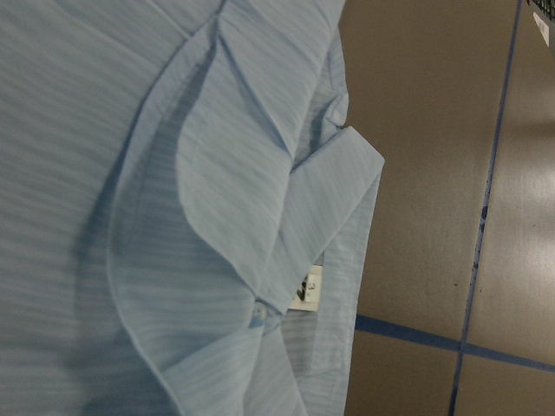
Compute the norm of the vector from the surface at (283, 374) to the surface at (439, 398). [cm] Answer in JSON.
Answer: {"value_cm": 19.8}
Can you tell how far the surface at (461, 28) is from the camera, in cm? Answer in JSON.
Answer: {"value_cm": 35.7}
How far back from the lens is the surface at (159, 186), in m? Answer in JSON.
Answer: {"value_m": 0.159}
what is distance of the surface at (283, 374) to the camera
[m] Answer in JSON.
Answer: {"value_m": 0.210}
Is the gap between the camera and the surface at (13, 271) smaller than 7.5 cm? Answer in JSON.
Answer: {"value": false}
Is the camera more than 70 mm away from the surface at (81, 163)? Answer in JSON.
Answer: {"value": true}
